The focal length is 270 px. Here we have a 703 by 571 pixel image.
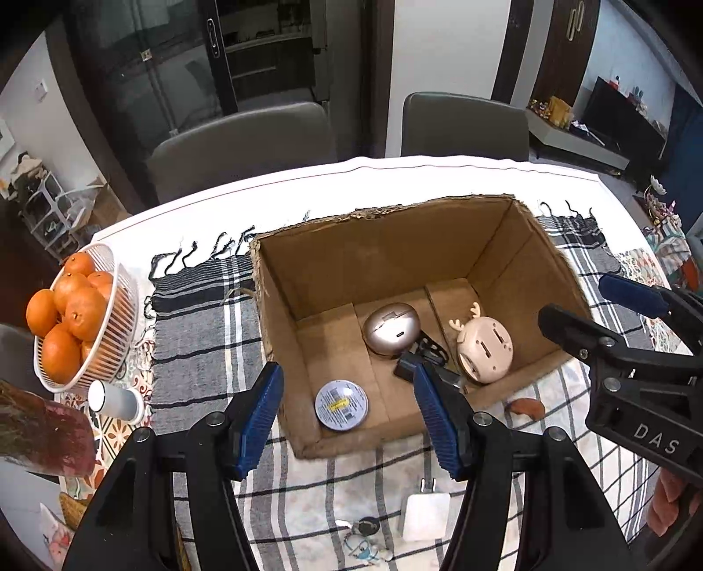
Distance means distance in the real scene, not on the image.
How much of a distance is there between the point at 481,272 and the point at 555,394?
7.52 inches

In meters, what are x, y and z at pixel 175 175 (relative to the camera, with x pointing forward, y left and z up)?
(0.411, 0.339, 0.243)

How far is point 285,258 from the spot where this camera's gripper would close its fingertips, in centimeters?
10.9

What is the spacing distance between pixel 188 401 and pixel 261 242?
22.2cm

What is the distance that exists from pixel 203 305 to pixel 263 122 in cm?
34.1

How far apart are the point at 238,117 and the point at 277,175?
14.3 centimetres

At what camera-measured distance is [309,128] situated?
415 mm

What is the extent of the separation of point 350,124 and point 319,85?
320 mm

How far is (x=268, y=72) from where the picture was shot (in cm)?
136.5

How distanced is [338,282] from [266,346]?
0.416 ft

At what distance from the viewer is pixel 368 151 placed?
1392 millimetres

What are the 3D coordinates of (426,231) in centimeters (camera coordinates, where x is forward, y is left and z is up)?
(22.0, -6.7, 5.8)

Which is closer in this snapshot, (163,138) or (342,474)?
(342,474)

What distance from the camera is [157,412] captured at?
0.25 meters

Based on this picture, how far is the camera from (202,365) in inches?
11.17

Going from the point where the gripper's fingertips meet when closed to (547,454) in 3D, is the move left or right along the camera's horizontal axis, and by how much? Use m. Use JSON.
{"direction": "right", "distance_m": 0.059}

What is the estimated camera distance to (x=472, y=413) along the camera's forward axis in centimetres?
7.9

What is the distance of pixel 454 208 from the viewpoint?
0.20 metres

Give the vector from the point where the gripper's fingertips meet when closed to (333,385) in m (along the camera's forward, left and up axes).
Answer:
(0.115, 0.014, -0.047)

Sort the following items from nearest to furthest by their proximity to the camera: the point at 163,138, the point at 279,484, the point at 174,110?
the point at 279,484 < the point at 174,110 < the point at 163,138

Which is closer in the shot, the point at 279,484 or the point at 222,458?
the point at 222,458

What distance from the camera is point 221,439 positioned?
0.07 meters

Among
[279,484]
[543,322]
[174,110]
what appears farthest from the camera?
[174,110]

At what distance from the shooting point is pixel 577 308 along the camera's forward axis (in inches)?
6.29

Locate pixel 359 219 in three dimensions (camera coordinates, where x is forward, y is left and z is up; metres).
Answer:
(0.187, -0.008, 0.057)

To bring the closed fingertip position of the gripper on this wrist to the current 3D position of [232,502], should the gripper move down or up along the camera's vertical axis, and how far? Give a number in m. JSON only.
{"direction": "down", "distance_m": 0.017}
